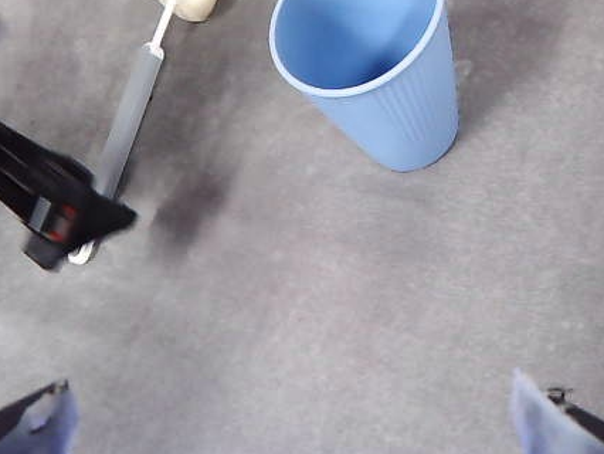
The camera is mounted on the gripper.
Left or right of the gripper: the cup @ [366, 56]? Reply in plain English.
The cup @ [366, 56] lies to the gripper's right.
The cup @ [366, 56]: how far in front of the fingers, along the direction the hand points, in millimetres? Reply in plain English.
The fingertips would come level with the cup @ [366, 56] after a forward move of 265 millimetres.
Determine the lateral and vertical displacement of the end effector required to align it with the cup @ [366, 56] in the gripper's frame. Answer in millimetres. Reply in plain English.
The in-plane displacement from the gripper axis to the cup @ [366, 56] amounts to 38 millimetres right and 57 millimetres up.
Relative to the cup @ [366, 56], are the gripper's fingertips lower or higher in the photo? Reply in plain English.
The gripper's fingertips are lower in the photo.
